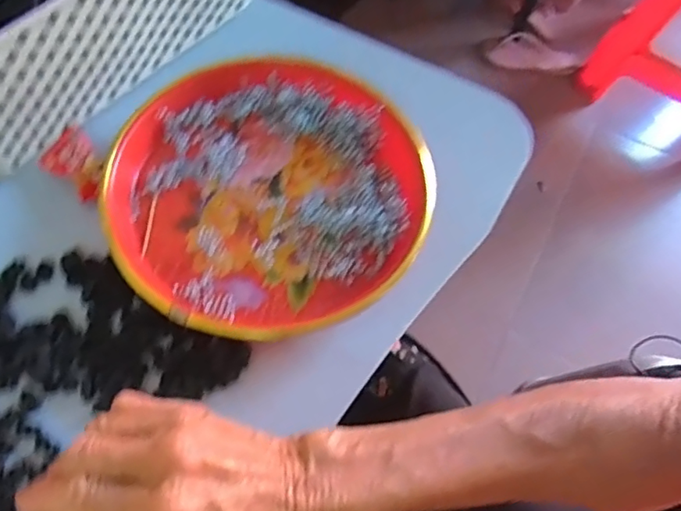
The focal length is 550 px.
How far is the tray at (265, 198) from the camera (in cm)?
38.6
